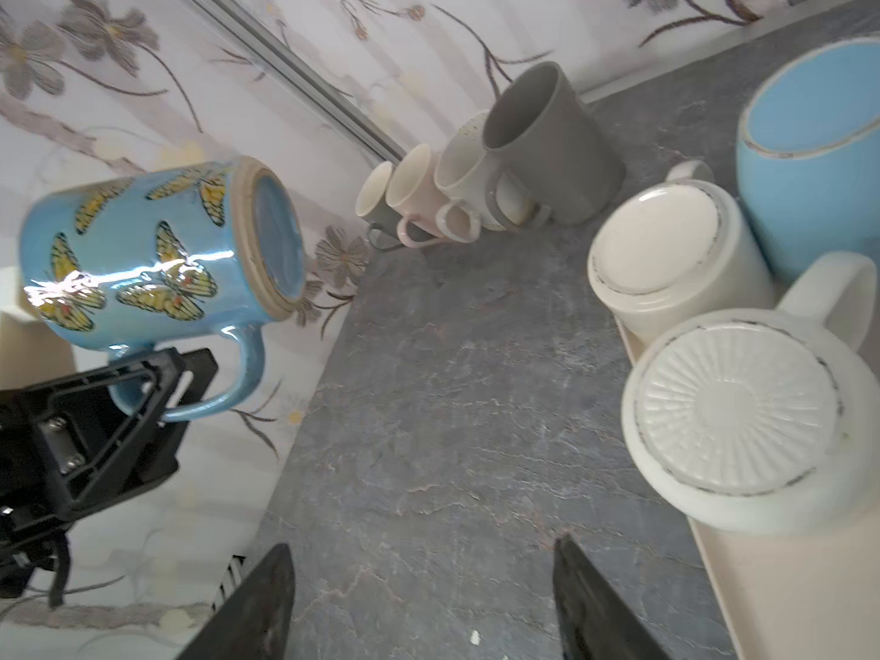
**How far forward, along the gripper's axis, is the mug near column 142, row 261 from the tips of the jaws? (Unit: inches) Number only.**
5

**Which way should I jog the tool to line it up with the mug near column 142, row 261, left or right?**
left

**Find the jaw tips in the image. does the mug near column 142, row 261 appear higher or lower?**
higher

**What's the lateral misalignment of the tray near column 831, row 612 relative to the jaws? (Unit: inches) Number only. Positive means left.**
-8

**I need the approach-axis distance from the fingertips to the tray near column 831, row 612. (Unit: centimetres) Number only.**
5

